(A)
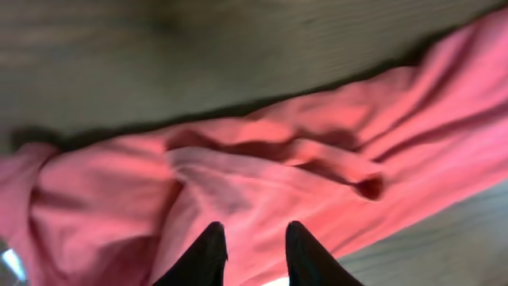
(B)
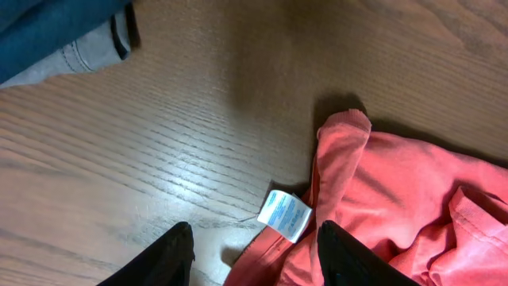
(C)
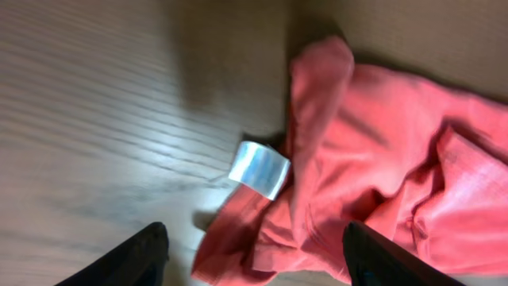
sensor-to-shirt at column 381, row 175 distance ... 0.17 m
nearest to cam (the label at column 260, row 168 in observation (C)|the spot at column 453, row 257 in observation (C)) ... the label at column 260, row 168 in observation (C)
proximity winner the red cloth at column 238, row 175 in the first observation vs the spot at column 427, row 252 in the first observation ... the red cloth at column 238, row 175 in the first observation
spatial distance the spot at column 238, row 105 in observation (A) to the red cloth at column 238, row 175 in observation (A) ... 0.06 m
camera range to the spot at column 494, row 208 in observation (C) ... 0.20 m
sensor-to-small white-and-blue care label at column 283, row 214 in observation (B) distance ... 0.20 m
